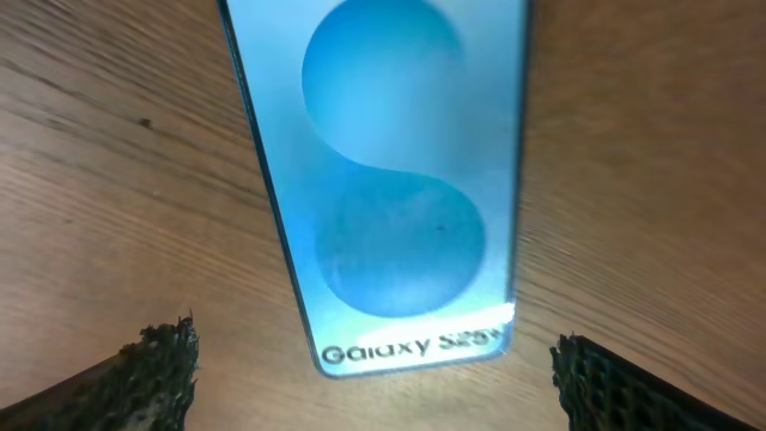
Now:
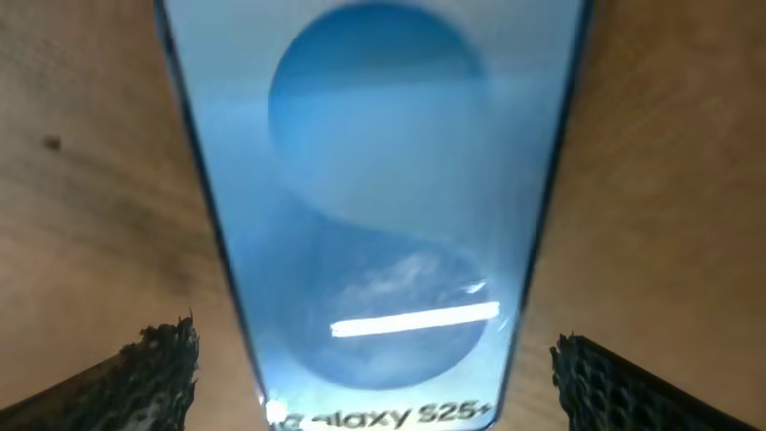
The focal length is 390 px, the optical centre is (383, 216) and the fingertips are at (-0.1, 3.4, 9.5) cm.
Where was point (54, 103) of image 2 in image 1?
[147, 92]
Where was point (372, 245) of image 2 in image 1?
[387, 186]
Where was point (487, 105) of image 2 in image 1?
[463, 65]
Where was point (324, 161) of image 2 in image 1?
[346, 117]
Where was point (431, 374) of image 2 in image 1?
[445, 298]
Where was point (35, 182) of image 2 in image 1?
[132, 154]
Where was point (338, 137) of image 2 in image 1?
[354, 98]
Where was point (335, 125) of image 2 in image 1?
[352, 88]
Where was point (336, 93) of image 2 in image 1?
[352, 64]
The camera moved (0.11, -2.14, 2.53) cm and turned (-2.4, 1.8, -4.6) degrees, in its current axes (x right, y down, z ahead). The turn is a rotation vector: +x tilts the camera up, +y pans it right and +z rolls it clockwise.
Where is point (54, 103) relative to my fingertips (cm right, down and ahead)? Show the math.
Match in image 1: (147, 92)
Lens distortion: small
With the camera's turn undone = (147, 92) rotated by (2.4, -1.8, 4.6) degrees = (138, 51)
Parallax in x = 138 - 54 = 84 px
Pixels from centre = 138 - 383 = -245 px
Depth = (focal length * move right - pixels from centre * move ahead) / parallax = (390 * 0.11 - (-245) * 2.53) / 84 = (42.9 - (-619.85)) / 84 = 662.75 / 84 = 7.9 cm
Right of the camera = (x - centre x) * depth / focal length = (54 - 383) * 7.9 / 390 = -6.7 cm
Down from the camera = (y - centre y) * depth / focal length = (103 - 216) * 7.9 / 390 = -2.3 cm
From the fingertips = (right, down, depth) - fingertips = (-6.7, -2.3, 7.9) - (-0.1, 3.4, 9.5) = (-6.6, -5.7, -1.6) cm
Between the fingers? no
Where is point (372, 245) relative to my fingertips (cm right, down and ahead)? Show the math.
Match in image 1: (387, 186)
Lens distortion: small
With the camera's turn undone = (387, 186) rotated by (2.4, -1.8, 4.6) degrees = (378, 169)
Parallax in y = 169 - 245 = -76 px
Pixels from centre = 169 - 216 = -47 px
Depth = (focal length * move down - pixels from centre * move ahead) / parallax = (390 * (-2.14) - (-47) * 2.53) / (-76) = (-834.6 - (-118.91)) / (-76) = -715.69 / (-76) = 9.4 cm
Right of the camera = (x - centre x) * depth / focal length = (372 - 383) * 9.4 / 390 = -0.3 cm
Down from the camera = (y - centre y) * depth / focal length = (245 - 216) * 9.4 / 390 = 0.7 cm
From the fingertips = (right, down, depth) - fingertips = (-0.3, 0.7, 9.4) - (-0.1, 3.4, 9.5) = (-0.2, -2.7, -0.1) cm
Between the fingers? no
